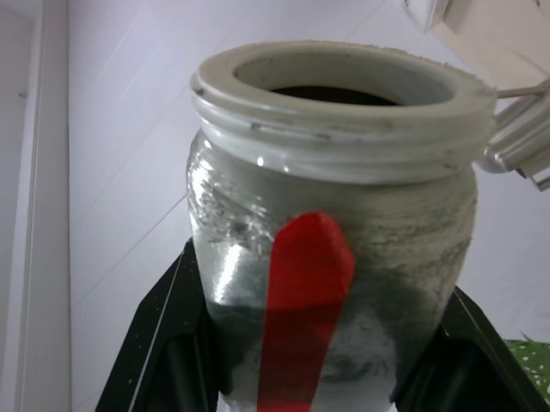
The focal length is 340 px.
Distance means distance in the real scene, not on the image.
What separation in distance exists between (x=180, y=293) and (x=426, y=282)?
4.4cm

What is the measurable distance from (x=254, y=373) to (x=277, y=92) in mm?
52

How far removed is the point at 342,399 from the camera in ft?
0.20

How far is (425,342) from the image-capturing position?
6.1cm

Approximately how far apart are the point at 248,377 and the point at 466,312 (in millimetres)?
43

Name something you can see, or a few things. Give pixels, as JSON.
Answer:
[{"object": "jar", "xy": [330, 257]}]

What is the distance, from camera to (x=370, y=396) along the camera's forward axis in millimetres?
63

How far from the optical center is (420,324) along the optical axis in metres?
0.06

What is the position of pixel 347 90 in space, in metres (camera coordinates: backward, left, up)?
(-0.065, -0.014, 0.022)

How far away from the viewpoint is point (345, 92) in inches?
2.55

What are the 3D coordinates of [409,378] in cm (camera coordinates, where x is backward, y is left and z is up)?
(-6.5, -2.6, -3.4)

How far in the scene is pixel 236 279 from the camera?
0.180 ft

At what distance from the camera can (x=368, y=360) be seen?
57mm

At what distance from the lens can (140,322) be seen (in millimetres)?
60
